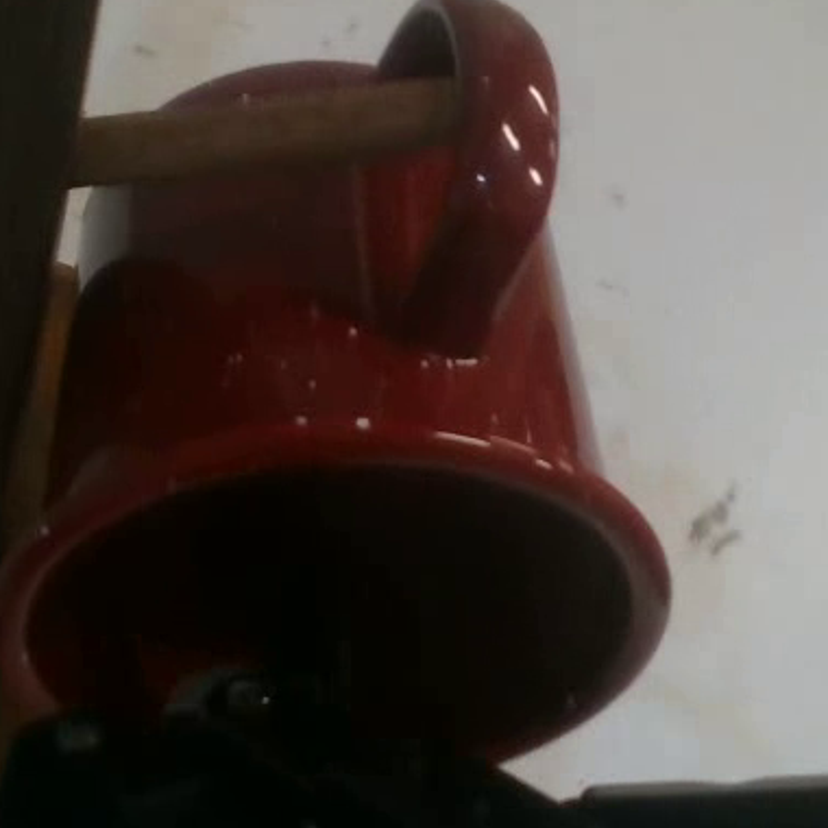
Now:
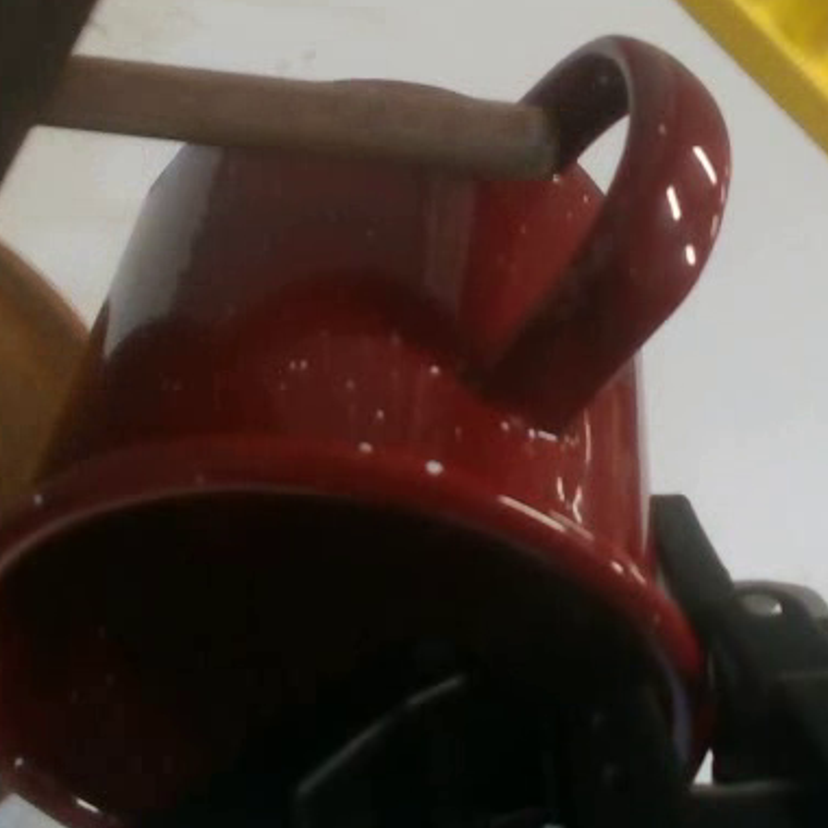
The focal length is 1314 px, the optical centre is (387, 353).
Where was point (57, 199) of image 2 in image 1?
hidden
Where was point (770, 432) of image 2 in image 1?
out of view
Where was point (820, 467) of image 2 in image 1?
out of view
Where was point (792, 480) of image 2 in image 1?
out of view
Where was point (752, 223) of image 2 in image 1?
out of view
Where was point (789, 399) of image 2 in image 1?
out of view
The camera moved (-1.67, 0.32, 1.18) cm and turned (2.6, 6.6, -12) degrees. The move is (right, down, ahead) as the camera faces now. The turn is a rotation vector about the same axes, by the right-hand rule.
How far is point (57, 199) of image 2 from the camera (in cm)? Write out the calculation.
In image 1: hidden, so can't triangulate
Depth ≈ 34.4 cm
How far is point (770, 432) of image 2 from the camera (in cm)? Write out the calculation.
In image 1: out of view, so can't triangulate
Depth ≈ 46.0 cm
